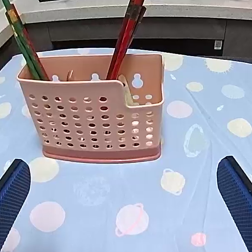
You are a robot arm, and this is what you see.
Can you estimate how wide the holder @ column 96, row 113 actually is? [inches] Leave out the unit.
7.0

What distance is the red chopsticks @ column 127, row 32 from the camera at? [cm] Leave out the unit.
31.2

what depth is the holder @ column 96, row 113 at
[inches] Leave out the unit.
12.7

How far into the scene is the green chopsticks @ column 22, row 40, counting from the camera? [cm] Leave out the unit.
32.8

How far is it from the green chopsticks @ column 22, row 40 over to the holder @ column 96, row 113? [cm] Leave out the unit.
14.0

